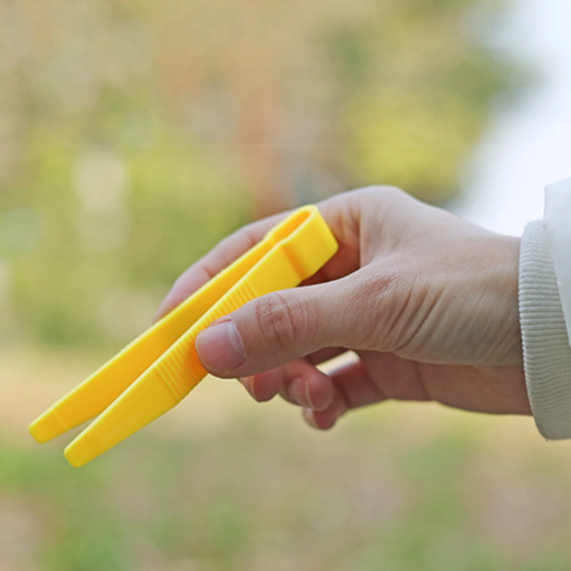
Ignore everything else; how wide is the yellow plastic tweezers? Report lengths in mm. Leave out the unit. 24
How far is the yellow plastic tweezers from where the picture was taken? Report lengths in mm. Leave out the unit. 377
I need the length of the yellow plastic tweezers. Report lengths in mm. Leave out the unit. 126
